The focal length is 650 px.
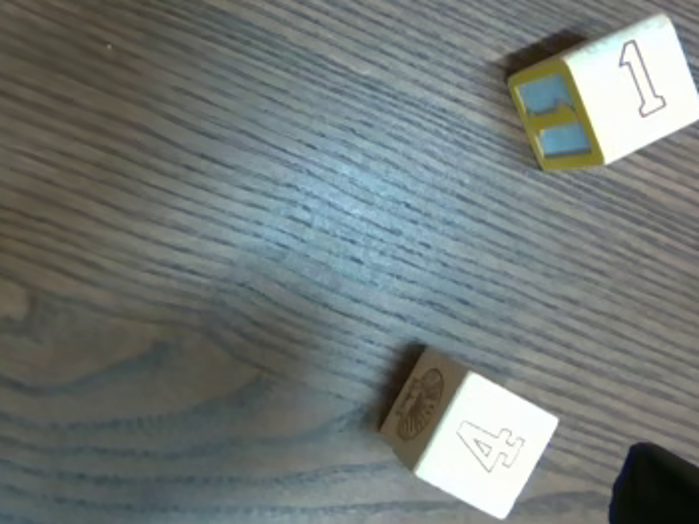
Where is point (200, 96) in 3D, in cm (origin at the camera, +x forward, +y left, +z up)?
(17.2, 4.1, 4.5)

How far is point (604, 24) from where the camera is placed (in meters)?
0.20

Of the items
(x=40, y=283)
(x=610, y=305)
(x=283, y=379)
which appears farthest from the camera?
(x=610, y=305)

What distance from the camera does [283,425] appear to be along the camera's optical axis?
0.612 ft

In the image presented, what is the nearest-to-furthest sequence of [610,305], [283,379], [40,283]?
[40,283], [283,379], [610,305]

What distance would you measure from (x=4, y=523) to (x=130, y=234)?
0.09 meters

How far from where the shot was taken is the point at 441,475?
0.549ft

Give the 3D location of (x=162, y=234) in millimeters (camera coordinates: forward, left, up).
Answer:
(173, 51, 8)

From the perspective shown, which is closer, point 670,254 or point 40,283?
point 40,283

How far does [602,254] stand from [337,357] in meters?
0.09

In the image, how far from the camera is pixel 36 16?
15.9cm

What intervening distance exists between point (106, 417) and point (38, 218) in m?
0.06

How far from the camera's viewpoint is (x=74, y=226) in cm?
16.6

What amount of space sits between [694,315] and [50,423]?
0.650 feet

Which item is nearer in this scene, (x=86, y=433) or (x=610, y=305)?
(x=86, y=433)

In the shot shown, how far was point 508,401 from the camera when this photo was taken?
0.560ft

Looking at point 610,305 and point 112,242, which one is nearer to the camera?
point 112,242

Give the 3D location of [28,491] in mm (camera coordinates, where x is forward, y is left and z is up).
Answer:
(169, 88, -63)

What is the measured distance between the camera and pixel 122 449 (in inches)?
6.88

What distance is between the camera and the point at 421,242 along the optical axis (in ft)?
0.63

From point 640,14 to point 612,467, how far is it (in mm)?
140

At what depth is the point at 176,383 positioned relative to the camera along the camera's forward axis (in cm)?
17.7

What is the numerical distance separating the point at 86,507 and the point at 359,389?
0.08m
